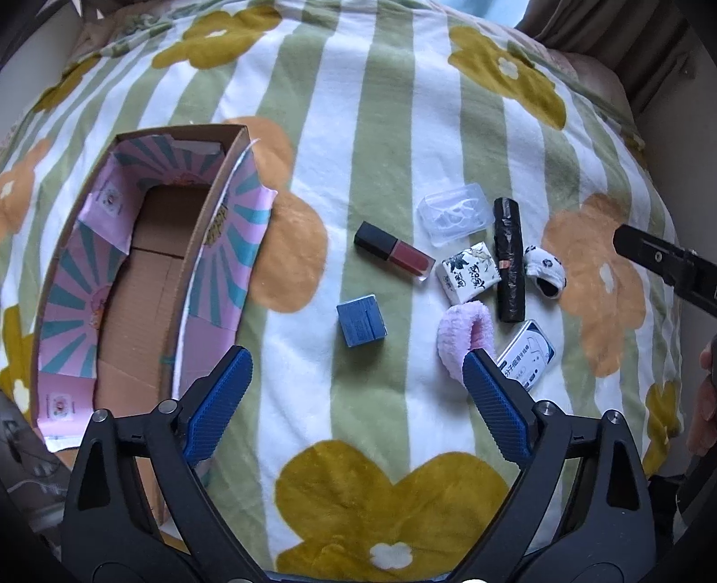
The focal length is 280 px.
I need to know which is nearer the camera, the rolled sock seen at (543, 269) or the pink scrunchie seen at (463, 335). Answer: the pink scrunchie
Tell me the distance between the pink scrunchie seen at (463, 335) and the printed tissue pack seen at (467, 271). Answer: 8.0 cm
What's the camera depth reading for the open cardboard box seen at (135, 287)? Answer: 25.1 cm
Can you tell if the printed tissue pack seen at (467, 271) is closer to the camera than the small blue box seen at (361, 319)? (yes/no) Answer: no
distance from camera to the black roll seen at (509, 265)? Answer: 27.8 cm
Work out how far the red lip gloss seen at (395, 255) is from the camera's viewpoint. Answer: 27.7 cm
